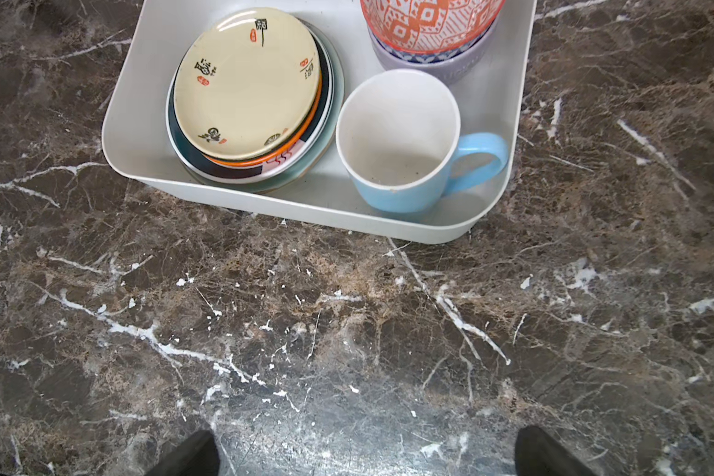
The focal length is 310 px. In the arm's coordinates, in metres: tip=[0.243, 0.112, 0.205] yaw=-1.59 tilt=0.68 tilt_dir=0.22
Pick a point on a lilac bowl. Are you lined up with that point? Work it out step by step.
Lilac bowl: at (437, 65)
Where the gripper would land if it went straight down: (405, 370)
Gap right in the image ≈ 0.036 m
Gap up in the image ≈ 0.232 m
Image right, in the arm's axes = (cos(yaw), sin(yaw)) = (cos(-1.59), sin(-1.59)) = (-0.019, -1.000)
Image up, in the arm's axes = (-sin(yaw), cos(yaw)) = (1.000, -0.019)
Move = gap right × image right + gap up × image up = 0.036 × (-0.019, -1.000) + 0.232 × (1.000, -0.019) = (0.231, -0.040) m
Goal = tip + move = (0.243, 0.112) + (0.231, -0.040) = (0.474, 0.072) m
Length of the move = √(0.231² + (-0.040)²) = 0.234 m
Lined up (within 0.02 m)? 0.234 ≥ 0.02, so no
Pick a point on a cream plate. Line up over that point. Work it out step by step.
Cream plate: at (248, 84)
Where the gripper would land if it went straight down: (405, 370)
Gap right in the image ≈ -0.154 m
Gap up in the image ≈ 0.271 m
Image right, in the arm's axes = (cos(yaw), sin(yaw)) = (cos(-1.59), sin(-1.59)) = (-0.019, -1.000)
Image up, in the arm's axes = (-sin(yaw), cos(yaw)) = (1.000, -0.019)
Move = gap right × image right + gap up × image up = -0.154 × (-0.019, -1.000) + 0.271 × (1.000, -0.019) = (0.274, 0.149) m
Goal = tip + move = (0.243, 0.112) + (0.274, 0.149) = (0.517, 0.261) m
Length of the move = √(0.274² + 0.149²) = 0.312 m
Lined up before the move (within 0.02 m)? 0.312 ≥ 0.02, so no
